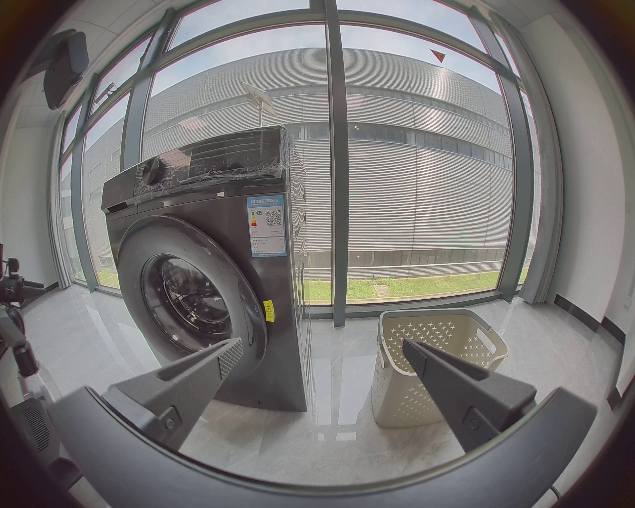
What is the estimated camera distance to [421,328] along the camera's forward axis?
52.4 cm

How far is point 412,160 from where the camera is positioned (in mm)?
794

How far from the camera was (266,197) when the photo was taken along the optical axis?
0.919 feet

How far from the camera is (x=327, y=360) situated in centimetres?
72.6

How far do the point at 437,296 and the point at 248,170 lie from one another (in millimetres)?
1330

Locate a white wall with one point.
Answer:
[589, 231]

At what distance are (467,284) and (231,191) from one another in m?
1.532

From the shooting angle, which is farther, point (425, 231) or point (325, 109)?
point (425, 231)

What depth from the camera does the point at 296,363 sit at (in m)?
0.391

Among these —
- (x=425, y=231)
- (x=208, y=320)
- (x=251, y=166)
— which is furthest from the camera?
(x=425, y=231)

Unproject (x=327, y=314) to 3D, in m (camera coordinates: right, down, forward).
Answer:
(0.058, 0.373, 1.024)

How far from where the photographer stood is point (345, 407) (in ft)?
1.623

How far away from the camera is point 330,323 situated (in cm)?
99.8

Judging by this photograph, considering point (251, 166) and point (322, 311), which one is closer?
point (251, 166)

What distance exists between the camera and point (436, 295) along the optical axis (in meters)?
1.056

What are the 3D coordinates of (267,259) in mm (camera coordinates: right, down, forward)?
(-94, 11, 313)

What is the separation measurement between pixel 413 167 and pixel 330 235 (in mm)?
602

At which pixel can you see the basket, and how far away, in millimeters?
(400, 394), 336 millimeters

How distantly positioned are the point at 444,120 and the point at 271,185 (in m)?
1.144
